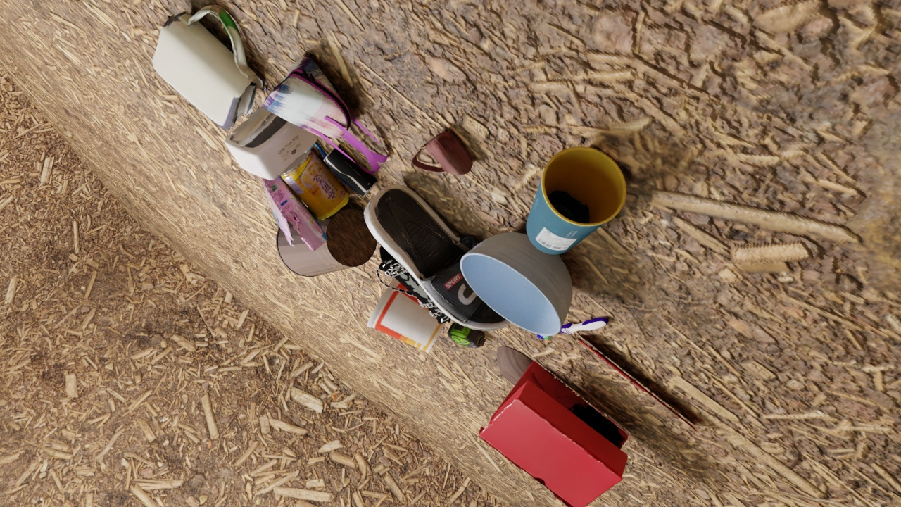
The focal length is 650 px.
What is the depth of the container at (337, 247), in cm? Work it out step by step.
Edges: (281, 260), (368, 230)
True size ≈ 16.6 cm
Size in the image = √((368 - 281)² + (260 - 230)²) = 92 px
Distance = focal length · true size / size in the image = 650 · 16.6 / 92 = 117.3 cm
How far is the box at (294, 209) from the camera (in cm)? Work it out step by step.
Edges: (265, 179), (315, 250)
True size ≈ 14.5 cm
Size in the image = √((315 - 265)² + (250 - 179)²) = 87 px
Distance = focal length · true size / size in the image = 650 · 14.5 / 87 = 108.3 cm
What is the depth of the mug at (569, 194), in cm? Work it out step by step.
Edges: (568, 148), (567, 251)
True size ≈ 10.2 cm
Size in the image = √((568 - 567)² + (251 - 148)²) = 103 px
Distance = focal length · true size / size in the image = 650 · 10.2 / 103 = 64.4 cm
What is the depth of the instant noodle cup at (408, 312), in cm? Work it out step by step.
Edges: (378, 300), (439, 332)
True size ≈ 12.8 cm
Size in the image = √((439 - 378)² + (332 - 300)²) = 69 px
Distance = focal length · true size / size in the image = 650 · 12.8 / 69 = 120.6 cm
